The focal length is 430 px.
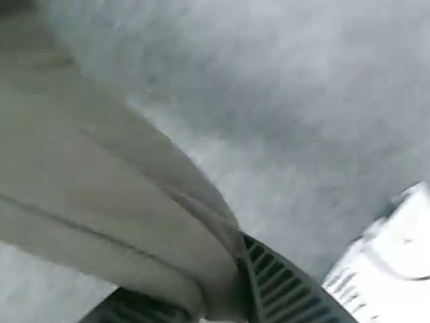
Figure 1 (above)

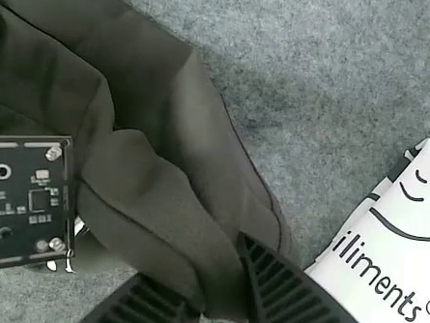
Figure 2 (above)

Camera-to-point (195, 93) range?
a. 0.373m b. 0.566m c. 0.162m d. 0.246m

d. 0.246m

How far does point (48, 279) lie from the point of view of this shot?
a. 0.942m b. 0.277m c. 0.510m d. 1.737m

b. 0.277m

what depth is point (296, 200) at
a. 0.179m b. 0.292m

b. 0.292m

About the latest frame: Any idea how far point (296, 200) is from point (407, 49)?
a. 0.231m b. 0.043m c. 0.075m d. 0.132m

d. 0.132m

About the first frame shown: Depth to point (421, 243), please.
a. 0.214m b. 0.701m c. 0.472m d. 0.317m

d. 0.317m

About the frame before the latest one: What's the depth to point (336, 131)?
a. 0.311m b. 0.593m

a. 0.311m

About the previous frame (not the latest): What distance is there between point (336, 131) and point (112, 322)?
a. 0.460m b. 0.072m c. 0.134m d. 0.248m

d. 0.248m

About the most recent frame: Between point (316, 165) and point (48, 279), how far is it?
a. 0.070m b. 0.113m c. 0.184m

c. 0.184m

